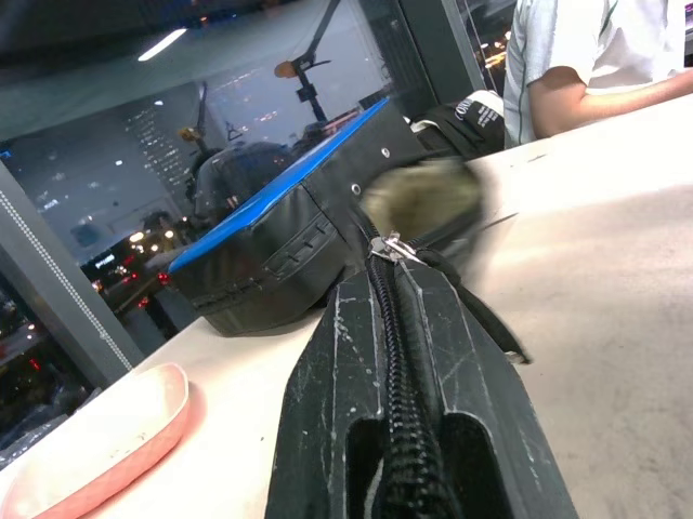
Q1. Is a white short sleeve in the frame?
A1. Yes.

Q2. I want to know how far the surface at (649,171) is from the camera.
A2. Somewhere near 370 mm.

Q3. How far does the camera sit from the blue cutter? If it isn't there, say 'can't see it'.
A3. can't see it

